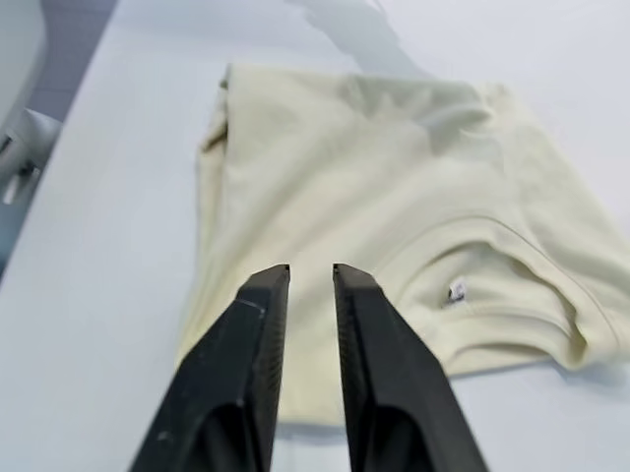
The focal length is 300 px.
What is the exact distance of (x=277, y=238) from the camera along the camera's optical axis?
17.6 cm

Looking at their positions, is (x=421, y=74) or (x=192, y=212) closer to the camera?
(x=192, y=212)

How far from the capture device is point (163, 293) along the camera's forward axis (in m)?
0.150

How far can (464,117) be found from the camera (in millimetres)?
225

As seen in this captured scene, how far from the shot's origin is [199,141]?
0.195m

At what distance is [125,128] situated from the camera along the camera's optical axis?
0.188 metres

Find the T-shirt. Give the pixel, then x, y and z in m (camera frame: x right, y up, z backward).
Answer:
(375,188), at (0.041, 0.043, -0.201)

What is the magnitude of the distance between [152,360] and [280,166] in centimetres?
12.8

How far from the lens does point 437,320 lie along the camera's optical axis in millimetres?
174

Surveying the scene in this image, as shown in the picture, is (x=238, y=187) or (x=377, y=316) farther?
(x=238, y=187)

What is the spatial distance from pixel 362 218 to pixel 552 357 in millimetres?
144

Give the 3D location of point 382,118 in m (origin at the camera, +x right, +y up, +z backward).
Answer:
(0.049, 0.097, -0.217)

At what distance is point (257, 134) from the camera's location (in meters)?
0.196

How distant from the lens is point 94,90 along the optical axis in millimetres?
196

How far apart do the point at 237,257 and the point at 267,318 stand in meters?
0.105

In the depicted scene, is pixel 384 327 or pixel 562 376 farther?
pixel 562 376

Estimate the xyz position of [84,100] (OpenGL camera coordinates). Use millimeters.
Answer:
(-148, 97, -191)

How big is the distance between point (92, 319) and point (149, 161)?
96 millimetres
